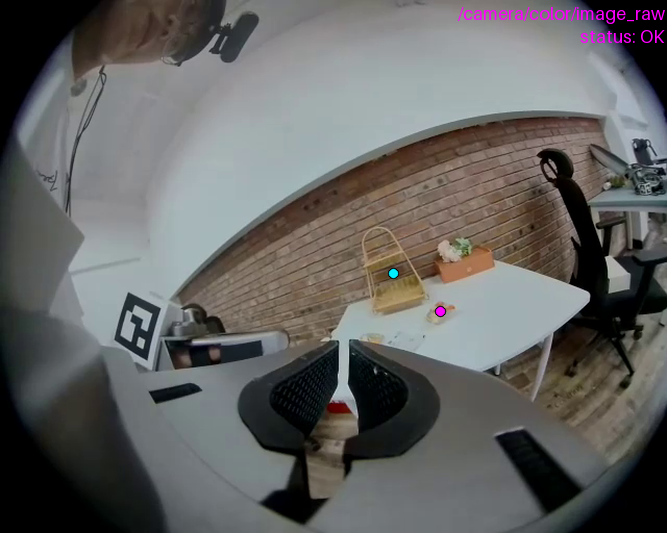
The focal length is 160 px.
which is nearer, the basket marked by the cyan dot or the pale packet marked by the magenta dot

The pale packet

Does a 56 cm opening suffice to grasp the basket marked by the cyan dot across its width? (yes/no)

Yes

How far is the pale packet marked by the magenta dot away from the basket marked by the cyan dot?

43.0 cm

